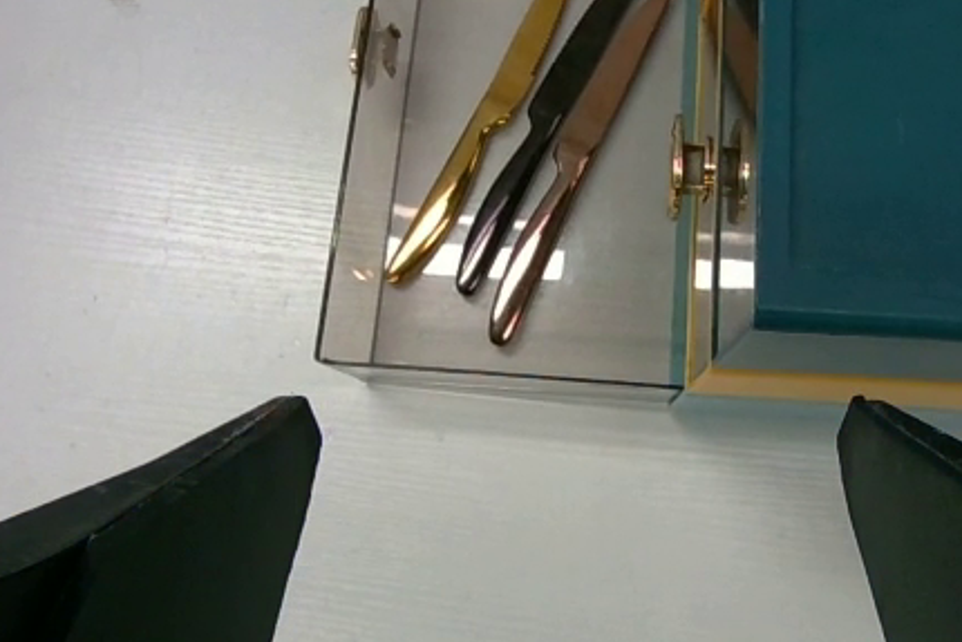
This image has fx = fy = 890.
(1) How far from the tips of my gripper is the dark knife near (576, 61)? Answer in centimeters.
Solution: 35.0 centimeters
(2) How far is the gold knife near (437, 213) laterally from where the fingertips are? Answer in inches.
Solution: left 2.8 inches
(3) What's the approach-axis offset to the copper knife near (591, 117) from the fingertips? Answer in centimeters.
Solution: 28.9 centimeters
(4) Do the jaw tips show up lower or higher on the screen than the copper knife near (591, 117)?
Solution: lower
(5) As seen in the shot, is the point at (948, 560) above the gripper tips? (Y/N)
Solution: N
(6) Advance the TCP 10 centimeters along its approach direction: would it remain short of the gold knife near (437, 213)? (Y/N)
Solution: Y
